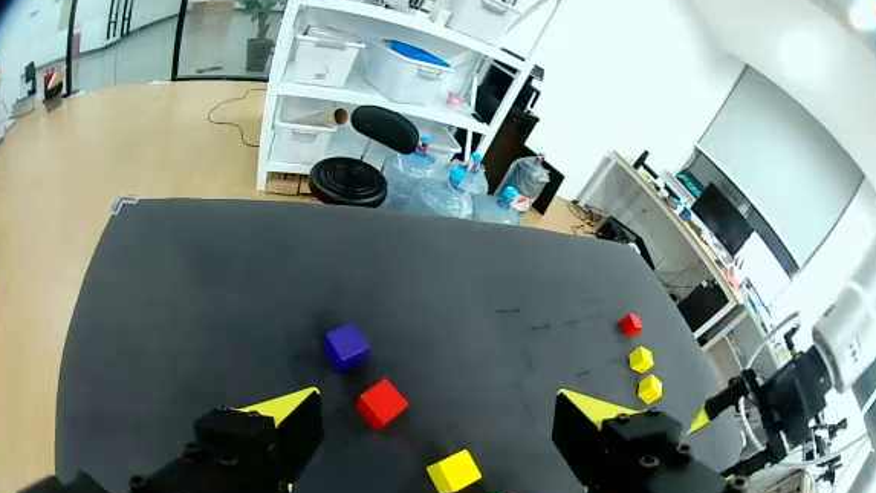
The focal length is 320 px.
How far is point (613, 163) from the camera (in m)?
2.401
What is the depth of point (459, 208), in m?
1.288
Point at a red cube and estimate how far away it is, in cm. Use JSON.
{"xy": [382, 403], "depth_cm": 24.8}
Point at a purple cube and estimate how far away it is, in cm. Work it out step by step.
Pixel: (346, 346)
Edges: (338, 328), (354, 365)
Size in pixels = √((354 − 338)² + (365 − 328)²) = 40 px
Real size ≈ 3.5 cm
Distance = focal length × real size ÷ size in pixels = 320 × 3.5 ÷ 40 = 28.0 cm
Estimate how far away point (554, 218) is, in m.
2.421
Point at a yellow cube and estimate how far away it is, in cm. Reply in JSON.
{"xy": [454, 472], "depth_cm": 22.8}
